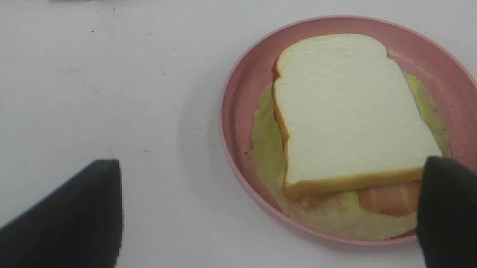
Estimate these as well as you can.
Query: tcp to the sandwich at column 349, row 112 along the approach axis, how far
A) 4.4 inches B) 9.2 inches
Result: B)
Query: how far forward along the gripper's axis is the round pink plate at column 240, row 91 relative to the finger tips
A) 11.7 inches B) 21.5 inches
Result: A)
Query: left or right of the jaws: the round pink plate at column 240, row 91
A) left B) right
Result: A)
Query: The gripper needs to line up with the sandwich at column 349, row 112; what side-to-side move does that take?
A) right: 2.4 inches B) left: 2.4 inches
Result: A)
